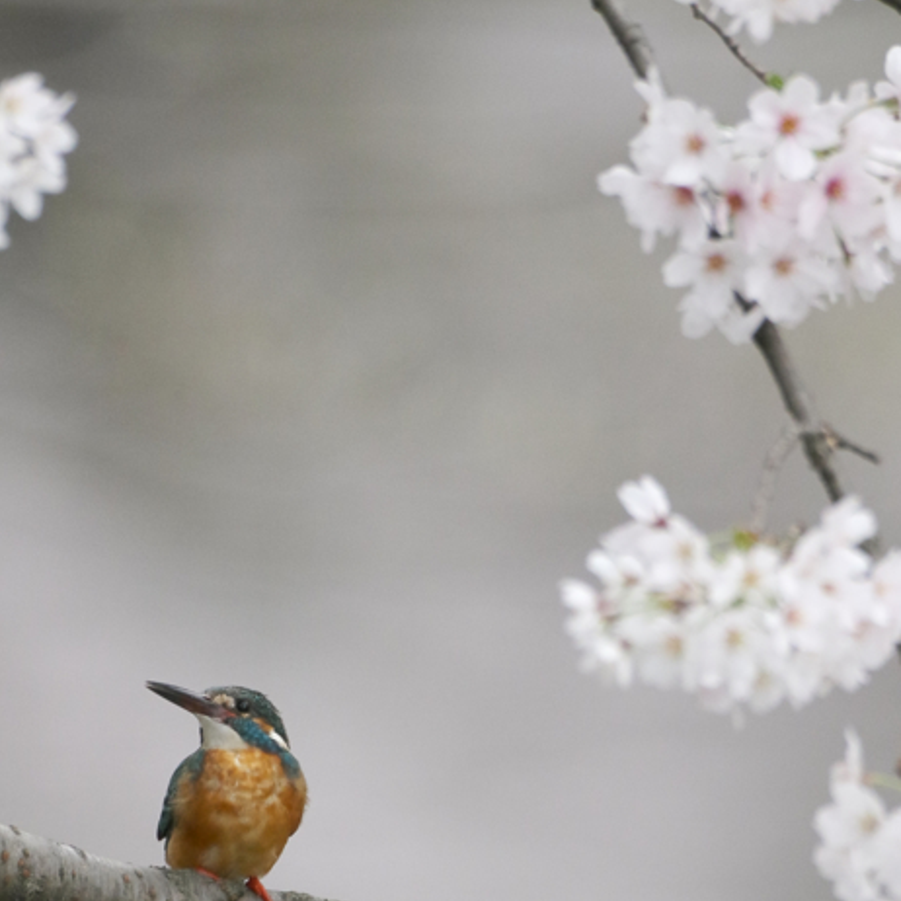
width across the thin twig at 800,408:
0.7 cm
